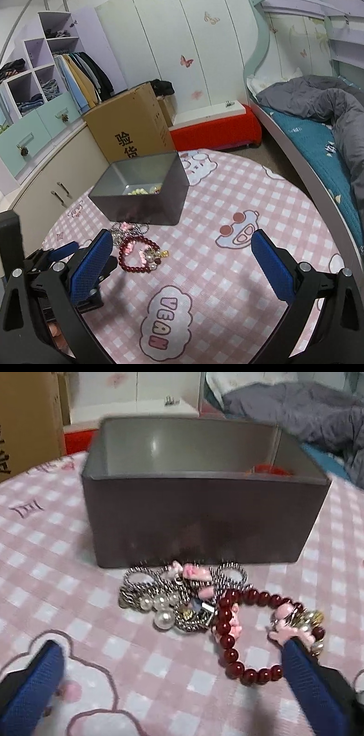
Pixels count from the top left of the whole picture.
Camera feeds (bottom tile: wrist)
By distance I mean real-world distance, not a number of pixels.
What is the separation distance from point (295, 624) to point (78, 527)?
0.545 feet

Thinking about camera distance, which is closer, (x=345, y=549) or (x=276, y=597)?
(x=276, y=597)

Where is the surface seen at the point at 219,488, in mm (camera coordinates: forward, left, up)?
(147, -20, 34)

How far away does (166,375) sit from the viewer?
1428 millimetres

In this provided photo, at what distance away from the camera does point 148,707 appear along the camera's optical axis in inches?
4.89

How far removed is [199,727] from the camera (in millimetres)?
118

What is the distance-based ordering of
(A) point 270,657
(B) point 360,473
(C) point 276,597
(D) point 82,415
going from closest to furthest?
(A) point 270,657 < (C) point 276,597 < (B) point 360,473 < (D) point 82,415

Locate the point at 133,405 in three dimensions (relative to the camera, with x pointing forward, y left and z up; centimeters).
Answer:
(140.5, 25.3, 80.8)

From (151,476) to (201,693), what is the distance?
0.363 feet

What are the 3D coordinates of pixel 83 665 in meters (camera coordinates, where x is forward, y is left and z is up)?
(0.136, 0.051, -0.058)

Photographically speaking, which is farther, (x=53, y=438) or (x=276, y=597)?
(x=53, y=438)

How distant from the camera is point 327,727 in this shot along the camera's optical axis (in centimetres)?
6.8

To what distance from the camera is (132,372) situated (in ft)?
4.471

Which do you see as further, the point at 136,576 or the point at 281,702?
the point at 136,576

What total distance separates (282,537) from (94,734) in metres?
0.158

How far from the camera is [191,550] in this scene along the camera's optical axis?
0.179 m

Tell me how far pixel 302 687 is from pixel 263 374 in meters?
1.925

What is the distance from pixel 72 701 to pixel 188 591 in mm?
90

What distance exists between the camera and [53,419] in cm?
81.7

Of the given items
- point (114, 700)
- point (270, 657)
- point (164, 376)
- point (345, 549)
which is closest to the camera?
point (114, 700)

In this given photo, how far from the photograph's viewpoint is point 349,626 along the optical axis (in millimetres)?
162

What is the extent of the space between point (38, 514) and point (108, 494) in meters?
0.109

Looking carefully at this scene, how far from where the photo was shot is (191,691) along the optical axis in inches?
5.19
